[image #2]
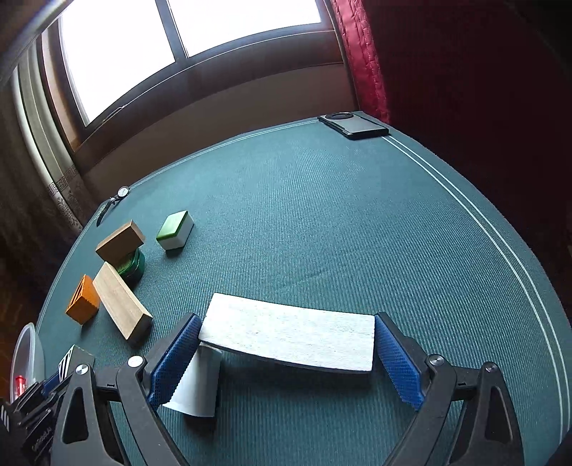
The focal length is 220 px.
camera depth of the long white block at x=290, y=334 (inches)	3.9
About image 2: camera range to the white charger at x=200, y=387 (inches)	3.8
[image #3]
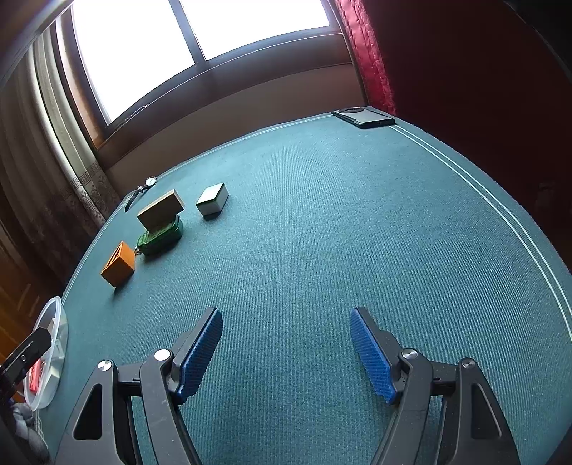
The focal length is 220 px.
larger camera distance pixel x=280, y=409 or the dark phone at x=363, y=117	dark phone at x=363, y=117
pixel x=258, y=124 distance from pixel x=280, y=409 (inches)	28.5
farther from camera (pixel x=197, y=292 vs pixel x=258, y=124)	pixel x=258, y=124
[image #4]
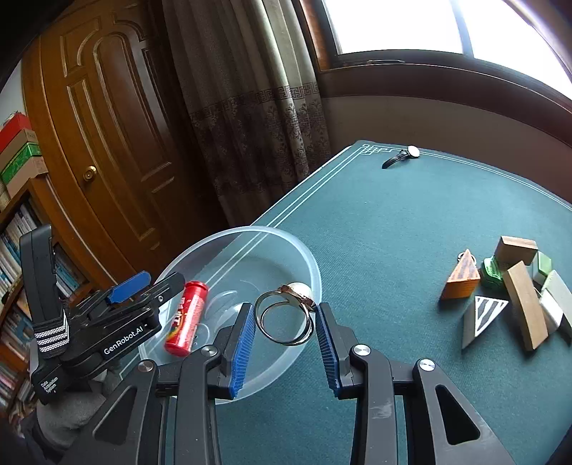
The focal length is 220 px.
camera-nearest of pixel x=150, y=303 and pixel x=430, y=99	pixel x=150, y=303
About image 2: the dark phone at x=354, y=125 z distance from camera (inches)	12.8
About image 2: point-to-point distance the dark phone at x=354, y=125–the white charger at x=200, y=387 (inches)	16.0
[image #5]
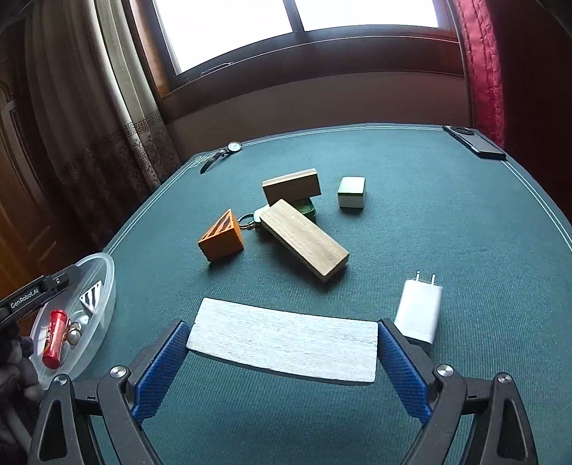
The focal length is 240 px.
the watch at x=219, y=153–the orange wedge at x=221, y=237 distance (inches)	13.3
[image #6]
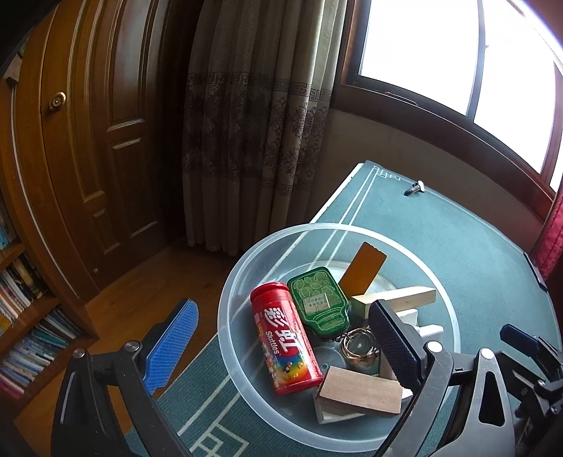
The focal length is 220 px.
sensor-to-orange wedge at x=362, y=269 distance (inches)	8.1
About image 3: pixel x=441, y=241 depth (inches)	5.5
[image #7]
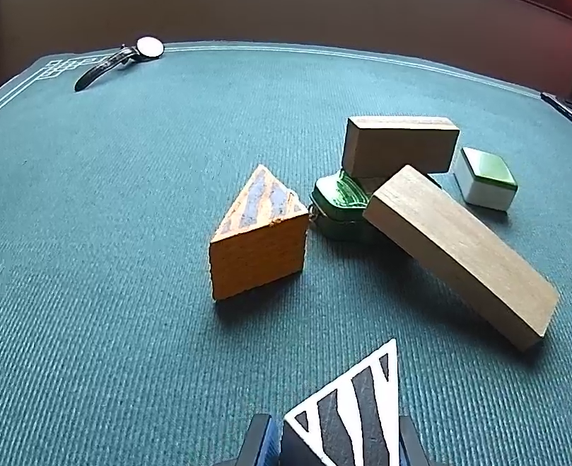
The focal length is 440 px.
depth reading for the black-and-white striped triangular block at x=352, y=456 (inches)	3.5
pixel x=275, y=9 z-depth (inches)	24.7
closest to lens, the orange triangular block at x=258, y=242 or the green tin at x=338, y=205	orange triangular block
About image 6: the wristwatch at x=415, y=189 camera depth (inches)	17.6
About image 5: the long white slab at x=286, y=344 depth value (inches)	3.7
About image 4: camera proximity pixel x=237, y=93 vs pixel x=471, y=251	pixel x=471, y=251
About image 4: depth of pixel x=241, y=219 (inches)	45.4
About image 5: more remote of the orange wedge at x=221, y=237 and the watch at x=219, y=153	watch
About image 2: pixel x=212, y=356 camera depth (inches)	4.4
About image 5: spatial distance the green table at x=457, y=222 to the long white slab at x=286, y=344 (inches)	8.9
